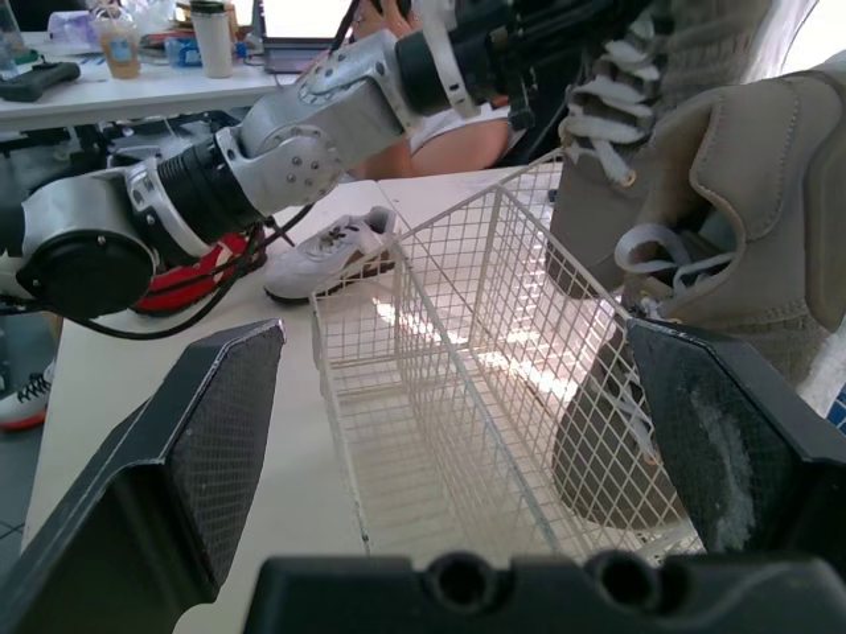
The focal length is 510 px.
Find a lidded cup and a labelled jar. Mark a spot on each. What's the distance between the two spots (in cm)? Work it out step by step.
Lidded cup: at (213, 35), depth ≈ 110.7 cm
Labelled jar: at (116, 44), depth ≈ 107.8 cm
Gap in the image plane ≈ 19.7 cm
Depth gap = 110.7 - 107.8 = 2.9 cm
Straight-line distance = sqrt(gap in the image plane^2 + depth gap^2) = sqrt(19.7^2 + 2.9^2) = 19.9 cm
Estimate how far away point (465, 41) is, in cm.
25.4
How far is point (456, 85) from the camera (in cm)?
26.1
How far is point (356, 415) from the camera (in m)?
0.42
